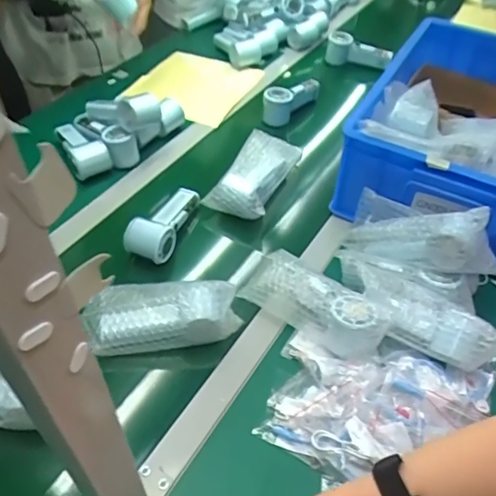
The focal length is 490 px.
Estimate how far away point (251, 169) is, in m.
0.794
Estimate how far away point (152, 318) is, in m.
0.585
